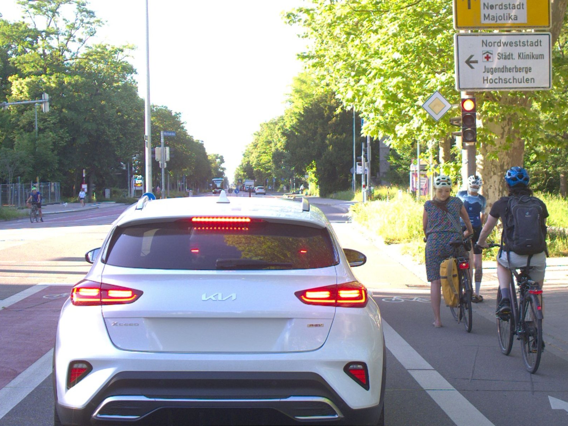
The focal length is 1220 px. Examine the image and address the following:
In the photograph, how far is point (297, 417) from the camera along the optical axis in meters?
6.06

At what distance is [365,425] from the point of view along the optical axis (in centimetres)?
618

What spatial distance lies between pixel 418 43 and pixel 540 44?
2463mm

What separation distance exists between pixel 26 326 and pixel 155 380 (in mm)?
7702

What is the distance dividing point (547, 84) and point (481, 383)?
13.3 m

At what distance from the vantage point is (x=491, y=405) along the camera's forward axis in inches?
351

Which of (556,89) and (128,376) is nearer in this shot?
(128,376)

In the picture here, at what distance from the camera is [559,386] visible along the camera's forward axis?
9888 mm

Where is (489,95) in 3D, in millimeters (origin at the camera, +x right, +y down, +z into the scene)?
(4313, -2455, 25572)

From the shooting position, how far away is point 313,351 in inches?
241

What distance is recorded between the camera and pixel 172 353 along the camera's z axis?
6.10 m

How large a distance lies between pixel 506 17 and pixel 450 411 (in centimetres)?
1478

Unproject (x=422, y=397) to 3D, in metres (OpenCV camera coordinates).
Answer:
(1.05, 1.39, 9.26)

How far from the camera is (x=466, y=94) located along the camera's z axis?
2414cm

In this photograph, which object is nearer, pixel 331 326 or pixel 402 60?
pixel 331 326

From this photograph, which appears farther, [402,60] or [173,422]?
[402,60]

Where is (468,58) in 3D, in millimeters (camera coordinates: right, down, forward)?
(3344, -2790, 22112)

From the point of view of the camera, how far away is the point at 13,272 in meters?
21.8

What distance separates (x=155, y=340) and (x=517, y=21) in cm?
1738

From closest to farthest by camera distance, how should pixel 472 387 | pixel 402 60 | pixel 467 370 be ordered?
pixel 472 387 < pixel 467 370 < pixel 402 60

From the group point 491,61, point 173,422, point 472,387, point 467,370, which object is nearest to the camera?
point 173,422

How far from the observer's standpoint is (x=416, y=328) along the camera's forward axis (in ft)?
45.2

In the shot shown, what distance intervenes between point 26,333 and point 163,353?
23.8 ft
